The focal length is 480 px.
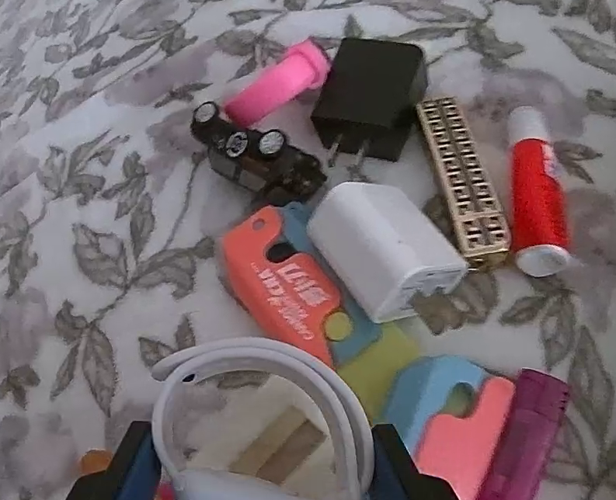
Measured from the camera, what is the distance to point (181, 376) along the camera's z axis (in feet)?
0.37

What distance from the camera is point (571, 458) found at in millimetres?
137

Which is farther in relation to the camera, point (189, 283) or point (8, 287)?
point (8, 287)

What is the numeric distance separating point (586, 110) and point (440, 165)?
0.09 meters

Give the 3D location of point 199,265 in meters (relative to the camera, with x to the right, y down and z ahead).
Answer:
(-0.049, 0.007, 0.214)

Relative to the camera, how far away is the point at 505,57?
0.736ft

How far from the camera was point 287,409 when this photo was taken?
6.27 inches

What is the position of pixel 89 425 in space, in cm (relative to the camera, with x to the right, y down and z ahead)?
(-9.8, 7.8, 18.9)

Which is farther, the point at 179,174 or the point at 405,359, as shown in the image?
the point at 179,174

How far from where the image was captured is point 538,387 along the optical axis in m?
0.14

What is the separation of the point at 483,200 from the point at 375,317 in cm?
6.6

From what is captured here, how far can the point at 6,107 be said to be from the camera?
357 mm

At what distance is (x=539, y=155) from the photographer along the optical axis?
0.17 metres

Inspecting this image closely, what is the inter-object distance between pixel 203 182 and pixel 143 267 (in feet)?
0.17

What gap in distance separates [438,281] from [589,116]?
0.412 ft

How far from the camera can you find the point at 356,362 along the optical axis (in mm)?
160

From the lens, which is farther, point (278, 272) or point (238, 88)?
point (238, 88)
